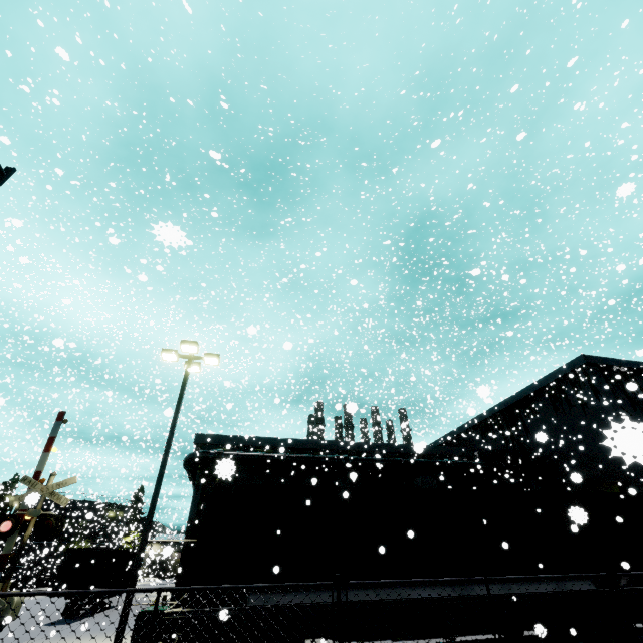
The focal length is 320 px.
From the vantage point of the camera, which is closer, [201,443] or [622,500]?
[622,500]

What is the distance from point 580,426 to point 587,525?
69.0 ft

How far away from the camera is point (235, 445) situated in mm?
25750

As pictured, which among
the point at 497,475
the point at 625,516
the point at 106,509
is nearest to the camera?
the point at 625,516

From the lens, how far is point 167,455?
467 inches

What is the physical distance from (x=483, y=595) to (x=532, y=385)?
2713 centimetres

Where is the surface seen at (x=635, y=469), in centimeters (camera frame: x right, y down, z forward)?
(2199, 1038, 2252)

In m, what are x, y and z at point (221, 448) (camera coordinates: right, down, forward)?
(-8.10, 10.30, 26.05)

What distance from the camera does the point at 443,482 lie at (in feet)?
66.4

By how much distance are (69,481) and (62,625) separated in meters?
13.7

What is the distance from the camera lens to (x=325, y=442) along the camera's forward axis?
25812 mm

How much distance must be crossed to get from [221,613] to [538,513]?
9975 millimetres

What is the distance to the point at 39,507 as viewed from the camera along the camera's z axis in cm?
1148

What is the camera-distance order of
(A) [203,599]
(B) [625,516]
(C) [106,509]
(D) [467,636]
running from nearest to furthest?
(A) [203,599], (B) [625,516], (D) [467,636], (C) [106,509]

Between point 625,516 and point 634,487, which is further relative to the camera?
point 634,487

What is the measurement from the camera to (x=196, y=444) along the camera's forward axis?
25.3 metres

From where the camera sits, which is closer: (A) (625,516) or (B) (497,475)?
(A) (625,516)

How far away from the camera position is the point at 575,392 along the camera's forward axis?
1092 inches

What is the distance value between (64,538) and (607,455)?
7616cm

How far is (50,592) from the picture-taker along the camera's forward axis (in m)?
3.40

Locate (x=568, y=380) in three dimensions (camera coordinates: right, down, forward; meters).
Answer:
(21.92, 5.22, 28.58)

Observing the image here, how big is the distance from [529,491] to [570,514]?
9.70 meters

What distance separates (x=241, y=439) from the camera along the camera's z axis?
84.9 ft
